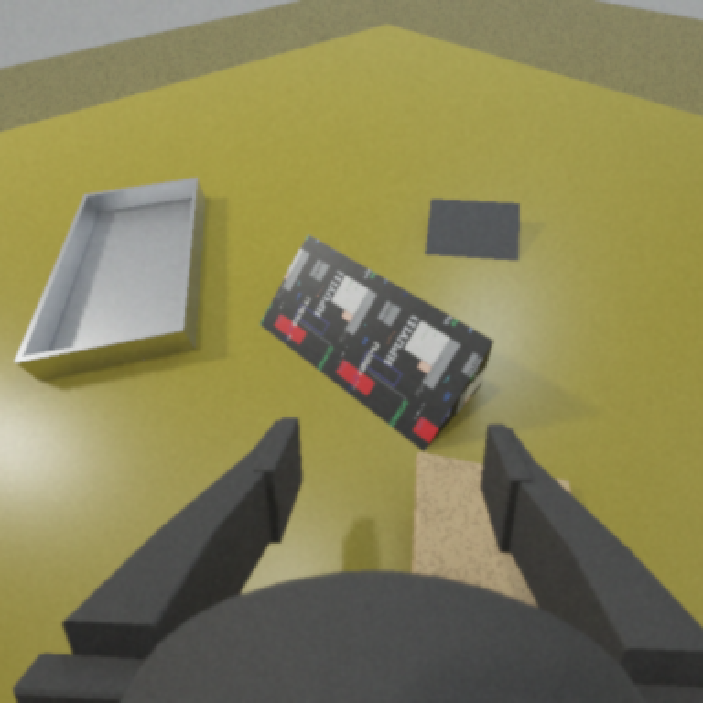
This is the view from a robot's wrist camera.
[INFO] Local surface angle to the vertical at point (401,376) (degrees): 53
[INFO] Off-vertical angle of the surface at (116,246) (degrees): 90
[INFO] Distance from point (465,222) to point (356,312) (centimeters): 13
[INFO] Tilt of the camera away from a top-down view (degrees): 39
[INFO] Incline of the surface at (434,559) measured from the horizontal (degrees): 17
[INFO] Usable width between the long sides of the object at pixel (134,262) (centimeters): 9
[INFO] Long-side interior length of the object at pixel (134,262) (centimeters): 18
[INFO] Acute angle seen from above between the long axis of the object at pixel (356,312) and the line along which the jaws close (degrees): 39
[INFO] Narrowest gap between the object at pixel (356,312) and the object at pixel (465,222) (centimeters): 7
